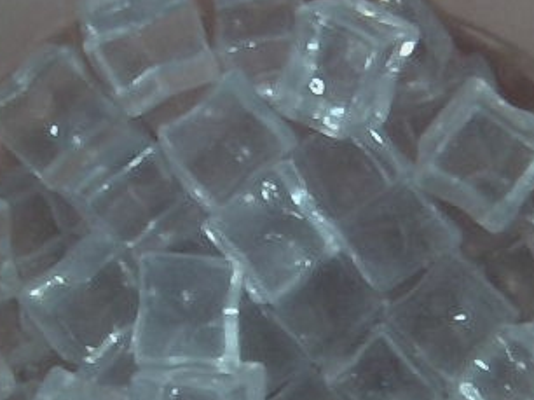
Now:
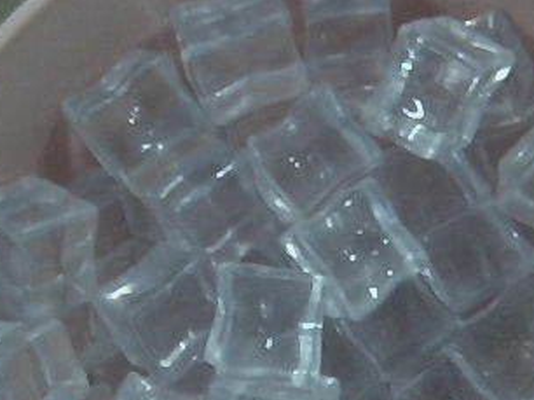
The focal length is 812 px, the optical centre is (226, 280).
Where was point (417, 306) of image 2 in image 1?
[343, 288]
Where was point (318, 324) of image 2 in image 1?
[238, 309]
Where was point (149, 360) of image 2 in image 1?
[77, 355]
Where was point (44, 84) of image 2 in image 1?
out of view
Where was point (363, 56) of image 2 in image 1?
[276, 39]
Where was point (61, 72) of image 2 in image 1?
out of view
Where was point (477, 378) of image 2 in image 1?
[407, 357]
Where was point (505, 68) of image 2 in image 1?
[409, 43]
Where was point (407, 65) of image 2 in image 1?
[314, 45]
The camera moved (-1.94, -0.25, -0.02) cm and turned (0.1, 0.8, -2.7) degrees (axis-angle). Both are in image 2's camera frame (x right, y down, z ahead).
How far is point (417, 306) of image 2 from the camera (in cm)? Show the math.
In image 1: (343, 288)
Lens distortion: small
Corrected for the turn = (343, 288) rotated by (-0.1, -0.8, 2.7) degrees = (331, 295)
Parallax in x = 331 - 417 = -86 px
Pixels from centre = 331 - 226 = 105 px
Depth = (focal length · move right - pixels from centre · move ahead) / parallax = (812 · (-1.94) - 105 · (-0.02)) / (-86) = (-1575.28 - (-2.1)) / (-86) = -1573.18 / (-86) = 18.3 cm
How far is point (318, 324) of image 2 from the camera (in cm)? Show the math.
In image 1: (238, 309)
Lens distortion: small
Corrected for the turn = (238, 309) rotated by (-0.1, -0.8, 2.7) degrees = (225, 311)
Parallax in x = 225 - 318 = -93 px
Pixels from centre = 225 - 226 = -1 px
Depth = (focal length · move right - pixels from centre · move ahead) / parallax = (812 · (-1.94) - (-1) · (-0.02)) / (-93) = (-1575.28 - 0.02) / (-93) = -1575.3 / (-93) = 16.9 cm
